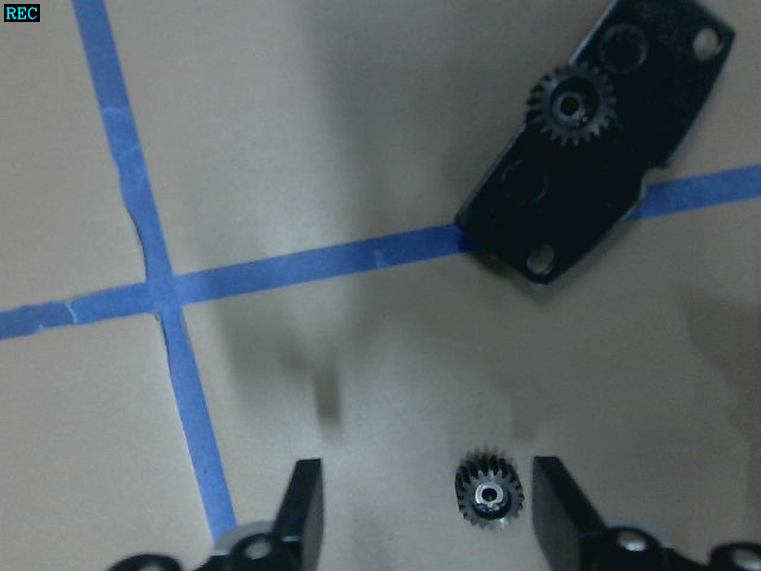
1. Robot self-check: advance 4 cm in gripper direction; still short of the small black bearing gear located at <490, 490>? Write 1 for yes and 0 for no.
0
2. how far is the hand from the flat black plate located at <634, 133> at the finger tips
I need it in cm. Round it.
The gap from the gripper tips to the flat black plate located at <634, 133> is around 12 cm.
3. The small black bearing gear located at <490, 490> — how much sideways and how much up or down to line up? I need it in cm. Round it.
The lateral and vertical move bringing the gripper in line with the small black bearing gear located at <490, 490> is 2 cm right and 1 cm down.
